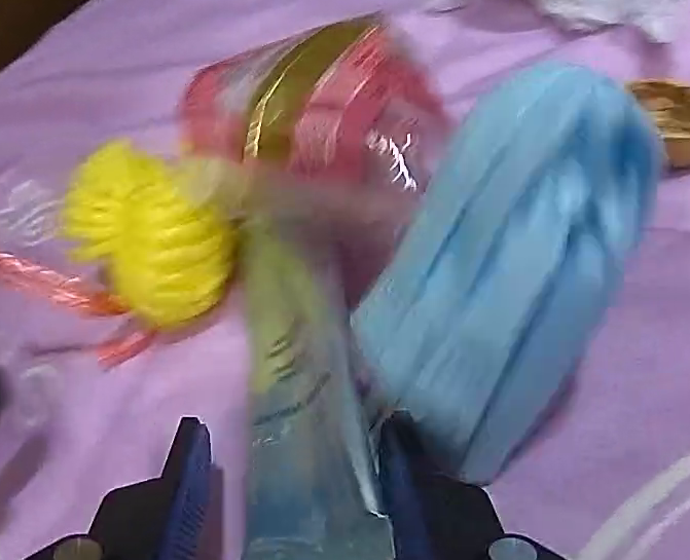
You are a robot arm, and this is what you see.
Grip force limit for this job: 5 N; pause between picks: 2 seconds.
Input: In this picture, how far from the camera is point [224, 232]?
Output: 152 mm
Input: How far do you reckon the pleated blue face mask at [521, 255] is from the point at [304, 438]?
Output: 58 mm
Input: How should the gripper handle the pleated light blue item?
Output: Pinch it gently by a fold, since it looks soft and could crease or tear.
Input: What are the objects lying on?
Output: A pinkish-purple cloth
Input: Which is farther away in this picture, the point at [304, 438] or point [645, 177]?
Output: the point at [304, 438]
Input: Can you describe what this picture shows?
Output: A blurry close view shows two dark gripper fingers near a clear packet, with a pleated blue item, a bright yellow ridged object and a shiny red and gold item on a pinkish-purple cloth.
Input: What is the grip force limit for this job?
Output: 5 N
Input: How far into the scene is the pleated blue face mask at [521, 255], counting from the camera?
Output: 95 mm
